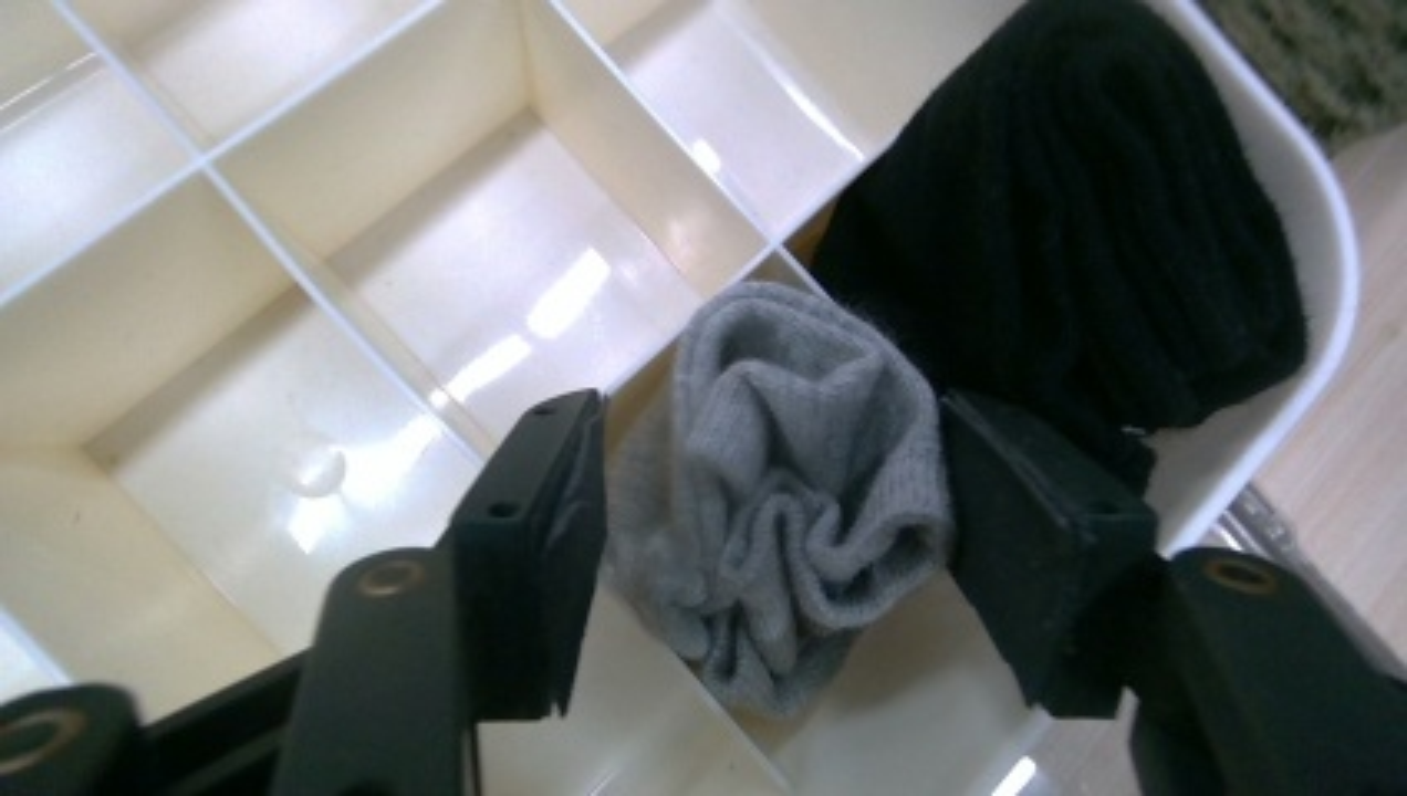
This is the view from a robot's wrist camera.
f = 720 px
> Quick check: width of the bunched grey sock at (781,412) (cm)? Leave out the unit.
5.2
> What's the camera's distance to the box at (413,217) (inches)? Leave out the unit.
6.0
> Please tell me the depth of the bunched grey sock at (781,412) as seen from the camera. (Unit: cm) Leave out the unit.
8.7
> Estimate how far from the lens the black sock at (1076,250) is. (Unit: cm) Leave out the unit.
9.4
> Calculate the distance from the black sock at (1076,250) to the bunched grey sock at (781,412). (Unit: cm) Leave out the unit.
4.6
